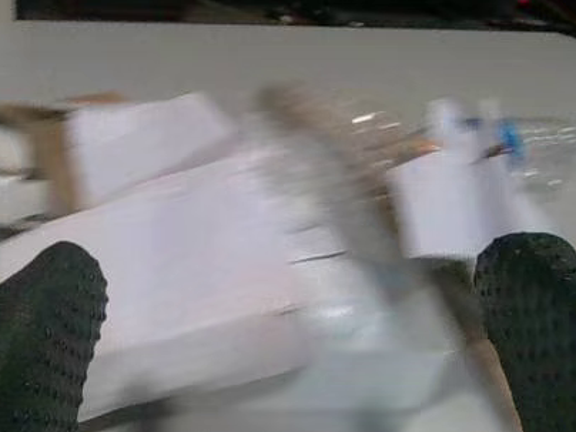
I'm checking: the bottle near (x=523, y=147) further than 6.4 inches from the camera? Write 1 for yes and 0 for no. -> 1
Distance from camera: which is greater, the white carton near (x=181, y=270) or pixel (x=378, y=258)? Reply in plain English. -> Given the white carton near (x=181, y=270) and pixel (x=378, y=258), the farther one from the lens is pixel (x=378, y=258).
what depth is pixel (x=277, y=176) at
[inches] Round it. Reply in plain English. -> The scene depth at pixel (x=277, y=176) is 10 inches.
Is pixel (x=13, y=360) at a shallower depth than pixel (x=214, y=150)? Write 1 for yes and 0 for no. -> 1
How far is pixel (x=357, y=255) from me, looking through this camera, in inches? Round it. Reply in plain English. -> The scene depth at pixel (x=357, y=255) is 9 inches.
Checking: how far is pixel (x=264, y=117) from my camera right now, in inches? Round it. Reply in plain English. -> The image puts pixel (x=264, y=117) at a depth of 11 inches.
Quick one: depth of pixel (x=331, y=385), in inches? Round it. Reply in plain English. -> The depth of pixel (x=331, y=385) is 8 inches.
